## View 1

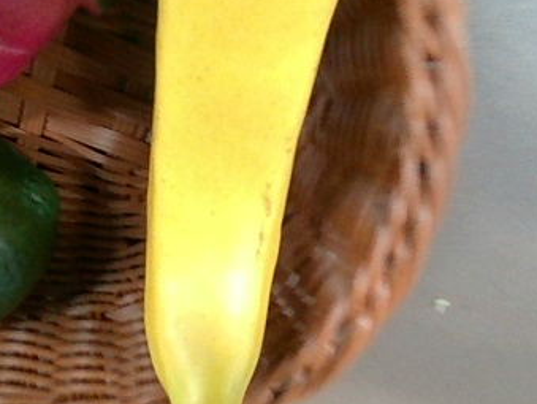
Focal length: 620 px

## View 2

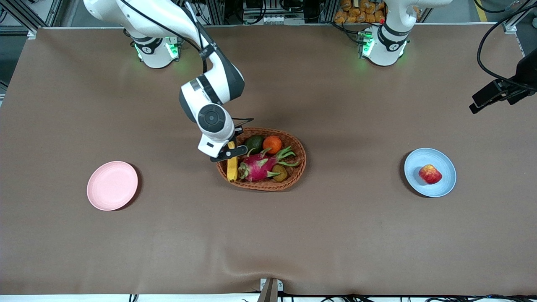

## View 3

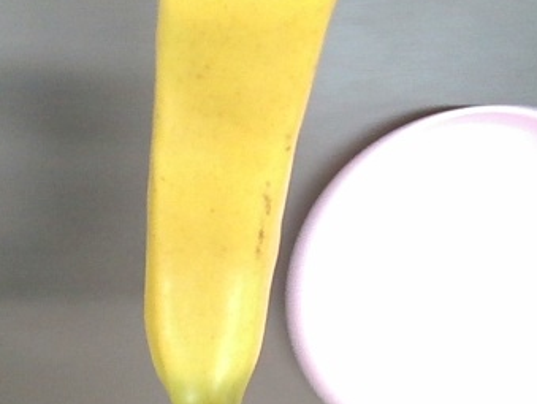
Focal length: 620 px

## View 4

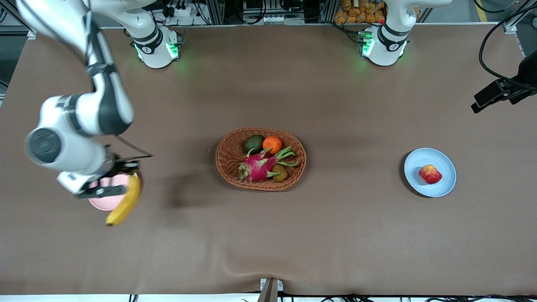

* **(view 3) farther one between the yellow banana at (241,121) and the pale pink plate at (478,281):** The pale pink plate.
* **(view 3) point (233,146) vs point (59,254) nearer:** Point (233,146).
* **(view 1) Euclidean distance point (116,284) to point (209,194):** 11.0 centimetres.
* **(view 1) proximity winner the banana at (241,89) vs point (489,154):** The banana at (241,89).
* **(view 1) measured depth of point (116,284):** 23.6 centimetres.
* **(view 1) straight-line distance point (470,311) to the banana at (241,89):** 17.2 centimetres.
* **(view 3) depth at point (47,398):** 35.2 centimetres.
